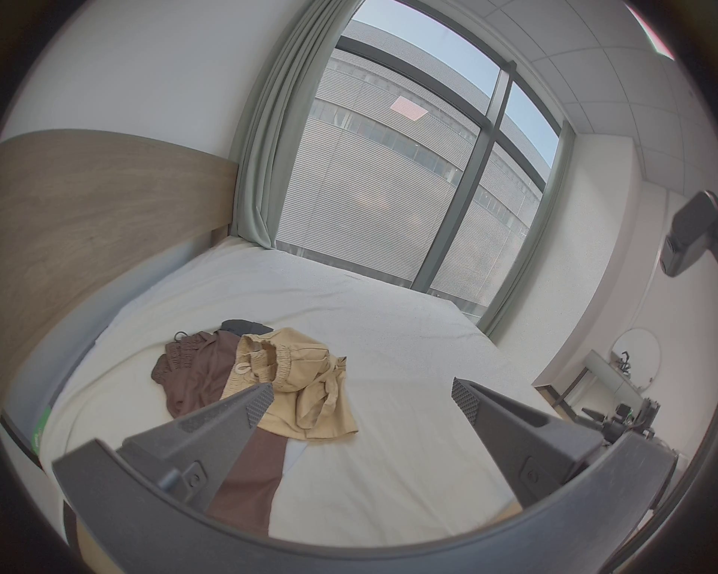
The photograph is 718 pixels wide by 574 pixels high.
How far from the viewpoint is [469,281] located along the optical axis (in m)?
1.774

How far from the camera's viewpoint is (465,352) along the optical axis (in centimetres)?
96.2

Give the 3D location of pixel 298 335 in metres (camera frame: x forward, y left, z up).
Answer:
(0.506, 0.163, -0.128)

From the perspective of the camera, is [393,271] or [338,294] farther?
[393,271]

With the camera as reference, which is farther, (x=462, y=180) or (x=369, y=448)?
(x=462, y=180)

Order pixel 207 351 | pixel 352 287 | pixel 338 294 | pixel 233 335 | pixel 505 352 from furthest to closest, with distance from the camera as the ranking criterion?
pixel 505 352
pixel 352 287
pixel 338 294
pixel 233 335
pixel 207 351

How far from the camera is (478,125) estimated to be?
1205mm

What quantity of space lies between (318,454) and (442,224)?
1745 mm

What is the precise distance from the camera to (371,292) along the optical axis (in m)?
1.235

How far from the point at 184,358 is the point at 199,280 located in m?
0.421

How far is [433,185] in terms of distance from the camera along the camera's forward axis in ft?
4.635

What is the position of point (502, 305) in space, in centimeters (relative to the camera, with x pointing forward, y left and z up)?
(179.7, -155.4, -19.1)

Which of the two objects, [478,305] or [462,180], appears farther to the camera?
[478,305]

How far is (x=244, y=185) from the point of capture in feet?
3.177

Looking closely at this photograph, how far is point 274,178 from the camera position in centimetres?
103.3

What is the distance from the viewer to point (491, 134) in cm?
114.6

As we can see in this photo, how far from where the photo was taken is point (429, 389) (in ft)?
2.008

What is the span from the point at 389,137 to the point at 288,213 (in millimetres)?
924

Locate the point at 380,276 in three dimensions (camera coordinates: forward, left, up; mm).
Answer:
(1671, -190, 97)

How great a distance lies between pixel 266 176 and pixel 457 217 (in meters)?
1.446

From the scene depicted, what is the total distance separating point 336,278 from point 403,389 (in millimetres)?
801

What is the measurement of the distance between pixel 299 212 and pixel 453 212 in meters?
1.240

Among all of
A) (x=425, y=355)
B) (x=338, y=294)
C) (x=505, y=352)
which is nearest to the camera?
(x=425, y=355)
